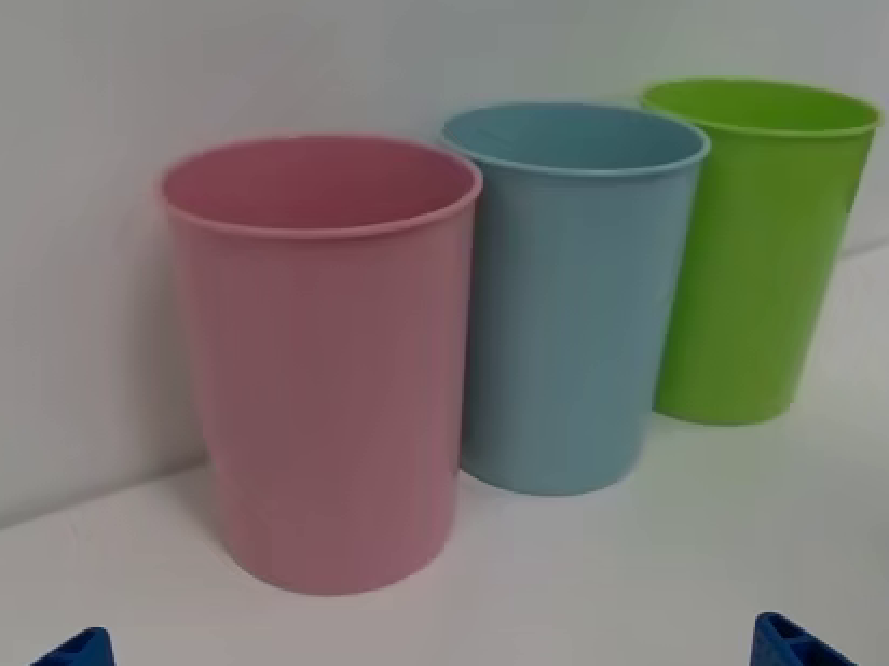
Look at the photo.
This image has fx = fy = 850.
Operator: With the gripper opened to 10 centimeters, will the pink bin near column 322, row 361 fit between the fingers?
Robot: no
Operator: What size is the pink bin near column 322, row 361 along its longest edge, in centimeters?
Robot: 26.6 centimeters
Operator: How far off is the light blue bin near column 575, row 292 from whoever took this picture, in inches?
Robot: 19.2 inches
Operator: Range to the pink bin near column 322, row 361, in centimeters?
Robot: 40.6 centimeters
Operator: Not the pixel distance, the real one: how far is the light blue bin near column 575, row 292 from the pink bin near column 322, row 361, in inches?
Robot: 6.4 inches
